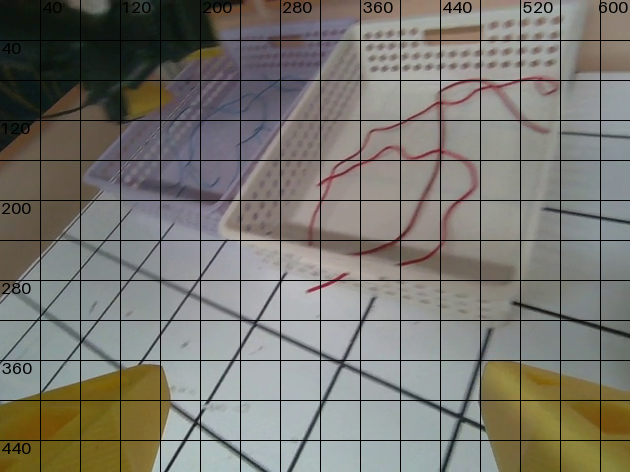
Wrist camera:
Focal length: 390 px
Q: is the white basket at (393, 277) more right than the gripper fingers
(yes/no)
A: Yes.
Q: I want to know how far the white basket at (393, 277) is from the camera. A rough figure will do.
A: 0.28 m.
